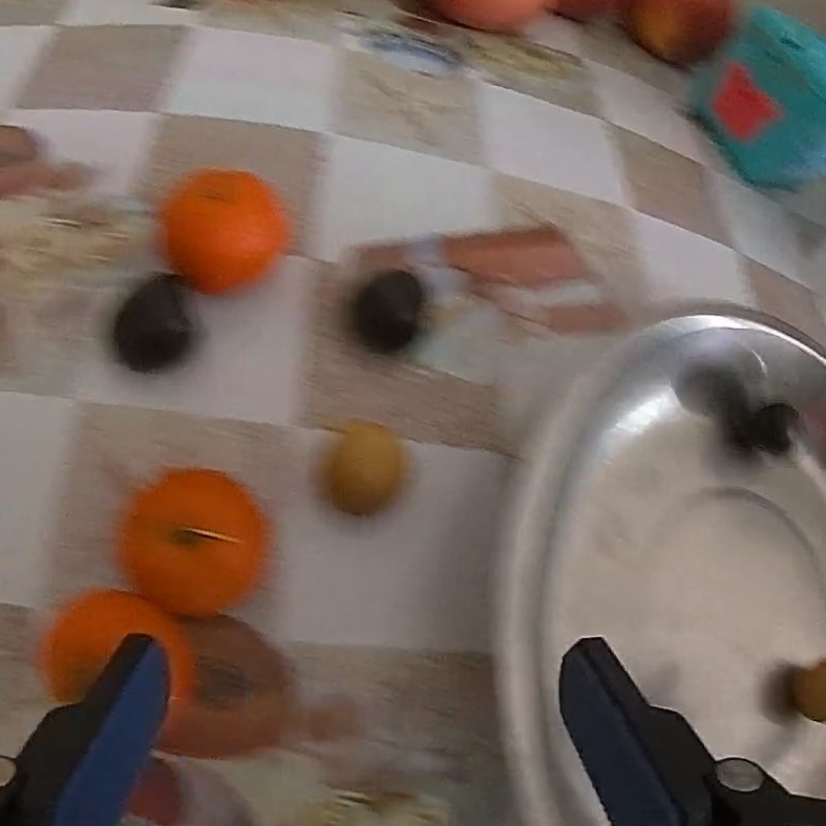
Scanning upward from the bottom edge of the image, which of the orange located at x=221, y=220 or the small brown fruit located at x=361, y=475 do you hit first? the small brown fruit
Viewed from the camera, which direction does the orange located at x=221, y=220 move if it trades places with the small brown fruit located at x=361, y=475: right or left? right
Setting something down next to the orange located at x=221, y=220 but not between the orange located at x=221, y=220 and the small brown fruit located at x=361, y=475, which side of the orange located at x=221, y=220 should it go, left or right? left
